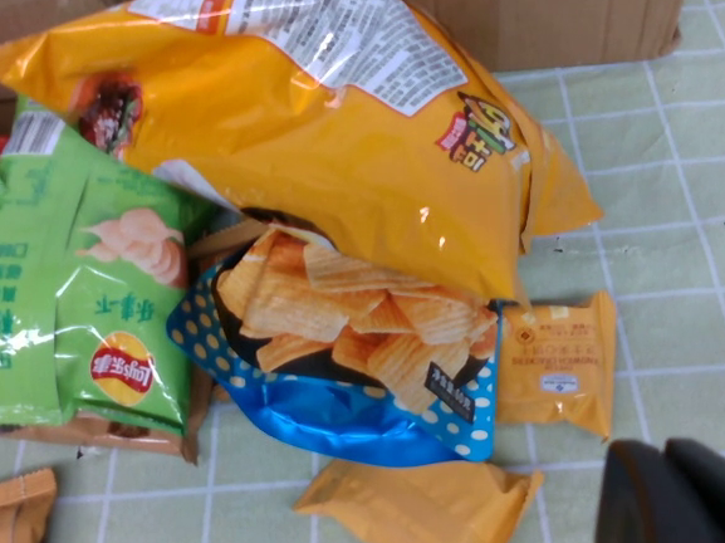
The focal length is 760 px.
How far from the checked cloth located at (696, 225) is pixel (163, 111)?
26 centimeters
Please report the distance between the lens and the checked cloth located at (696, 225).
38 centimeters
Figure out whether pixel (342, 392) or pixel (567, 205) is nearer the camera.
pixel (342, 392)
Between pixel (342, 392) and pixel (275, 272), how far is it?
6 centimeters
